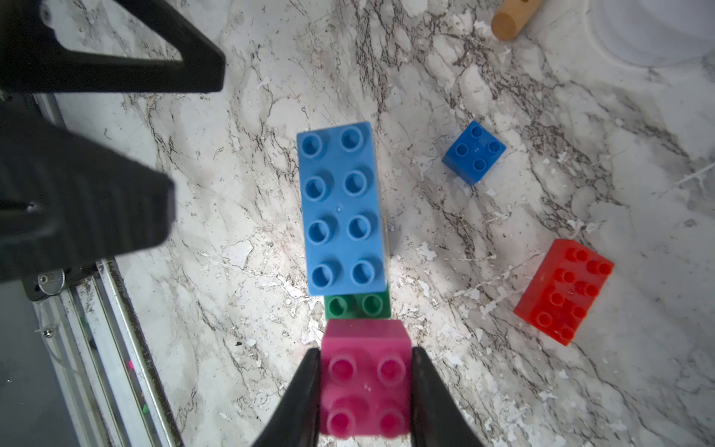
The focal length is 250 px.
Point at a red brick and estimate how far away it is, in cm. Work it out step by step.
Location: (562, 291)
Opposite edges: (540, 330), (587, 248)
Apparent size = sqrt((587 - 540)**2 + (330 - 248)**2) = 95 px
True size ~ 6.2 cm
Depth = focal length * true size / apparent size = 250 * 6.2 / 95 = 16.3 cm
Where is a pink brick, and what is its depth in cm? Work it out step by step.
Location: (365, 381)
Opposite edges: (321, 378), (410, 380)
Apparent size = sqrt((410 - 321)**2 + (380 - 378)**2) = 89 px
True size ~ 2.9 cm
Depth = focal length * true size / apparent size = 250 * 2.9 / 89 = 8.1 cm
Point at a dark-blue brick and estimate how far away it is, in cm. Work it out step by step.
Location: (474, 153)
Opposite edges: (456, 139), (490, 168)
Apparent size = sqrt((490 - 456)**2 + (168 - 139)**2) = 45 px
True size ~ 3.2 cm
Depth = focal length * true size / apparent size = 250 * 3.2 / 45 = 17.8 cm
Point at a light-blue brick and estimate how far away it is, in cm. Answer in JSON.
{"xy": [343, 209], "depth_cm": 9.8}
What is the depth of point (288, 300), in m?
0.222
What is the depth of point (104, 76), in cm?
9.2
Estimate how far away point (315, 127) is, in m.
0.225
